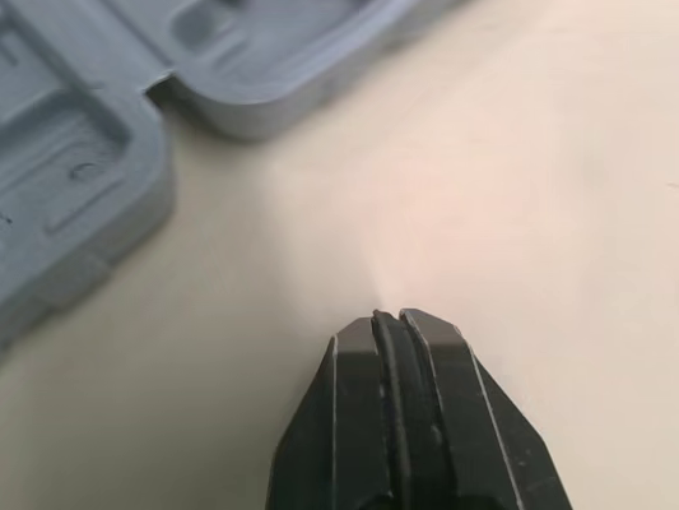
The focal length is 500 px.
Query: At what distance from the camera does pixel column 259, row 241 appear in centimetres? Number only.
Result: 12.5
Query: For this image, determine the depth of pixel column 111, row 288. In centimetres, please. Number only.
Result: 12.0
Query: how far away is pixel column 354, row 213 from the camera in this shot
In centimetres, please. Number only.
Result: 12.9
